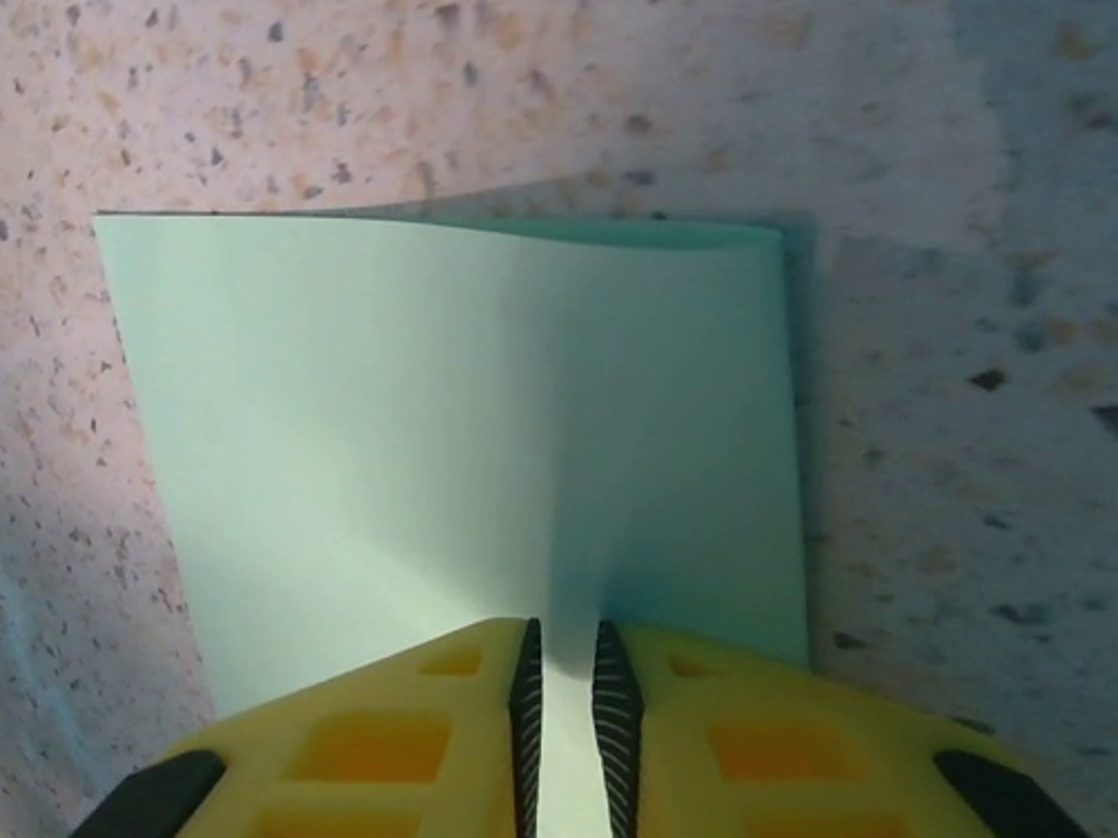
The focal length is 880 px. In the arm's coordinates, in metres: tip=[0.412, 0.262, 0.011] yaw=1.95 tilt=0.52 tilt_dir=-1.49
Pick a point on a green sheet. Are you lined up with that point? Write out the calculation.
Green sheet: pixel (448, 417)
Spot straight below the gripper: (581, 652)
Gap right in the picture ≈ -0.016 m
Gap up in the picture ≈ 0.025 m
Picture right, in the arm's axes = (cos(yaw), sin(yaw)) = (cos(1.95), sin(1.95)) = (-0.370, 0.929)
Picture up, in the arm's axes = (-sin(yaw), cos(yaw)) = (-0.929, -0.370)
Move = gap right · picture right + gap up · picture up = -0.016 · (-0.370, 0.929) + 0.025 · (-0.929, -0.370) = (-0.017, -0.024) m
Goal = tip + move = (0.412, 0.262) + (-0.017, -0.024) = (0.395, 0.238) m
Length of the move = √((-0.017)² + (-0.024)²) = 0.029 m
Lined up (within 0.02 m)? 0.029 ≥ 0.02, so no
